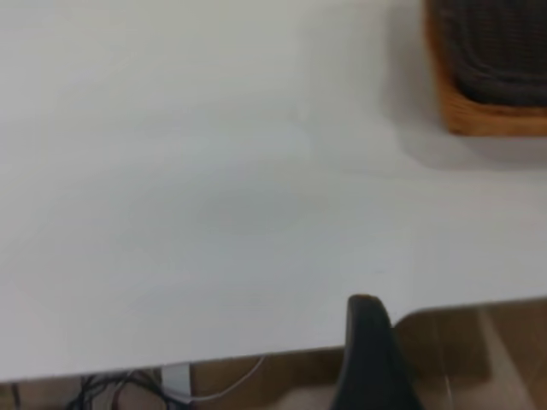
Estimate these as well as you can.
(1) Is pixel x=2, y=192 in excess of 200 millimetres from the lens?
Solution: yes
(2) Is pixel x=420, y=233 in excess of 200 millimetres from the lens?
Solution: yes
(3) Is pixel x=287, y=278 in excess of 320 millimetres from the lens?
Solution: yes
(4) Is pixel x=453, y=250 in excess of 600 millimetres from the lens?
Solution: no
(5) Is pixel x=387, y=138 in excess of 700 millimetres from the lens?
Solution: no
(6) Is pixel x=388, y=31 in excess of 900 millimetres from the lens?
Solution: no
